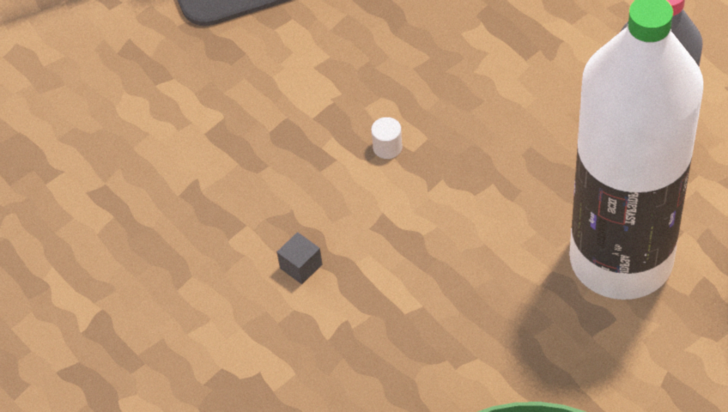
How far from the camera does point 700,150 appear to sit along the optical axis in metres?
1.464

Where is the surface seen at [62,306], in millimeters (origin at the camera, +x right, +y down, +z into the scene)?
(-257, 86, 1412)

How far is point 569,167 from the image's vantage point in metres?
1.462

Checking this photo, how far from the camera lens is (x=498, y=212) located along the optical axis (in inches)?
56.68

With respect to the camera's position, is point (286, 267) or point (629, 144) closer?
point (629, 144)

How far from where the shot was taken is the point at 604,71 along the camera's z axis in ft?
3.913

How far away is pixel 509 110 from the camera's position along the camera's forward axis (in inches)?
59.17

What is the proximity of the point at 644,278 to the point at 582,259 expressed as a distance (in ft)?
0.173

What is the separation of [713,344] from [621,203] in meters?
0.166

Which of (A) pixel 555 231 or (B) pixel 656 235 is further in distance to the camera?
(A) pixel 555 231

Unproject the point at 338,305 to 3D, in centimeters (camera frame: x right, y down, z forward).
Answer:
(-2.1, 8.4, 139.5)

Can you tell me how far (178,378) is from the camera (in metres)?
1.365

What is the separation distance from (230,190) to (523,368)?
0.312 metres

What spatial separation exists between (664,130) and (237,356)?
0.410 m

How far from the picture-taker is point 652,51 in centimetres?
116.3

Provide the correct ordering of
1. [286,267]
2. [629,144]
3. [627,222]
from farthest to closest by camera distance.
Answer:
[286,267], [627,222], [629,144]

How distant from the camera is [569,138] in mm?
1480
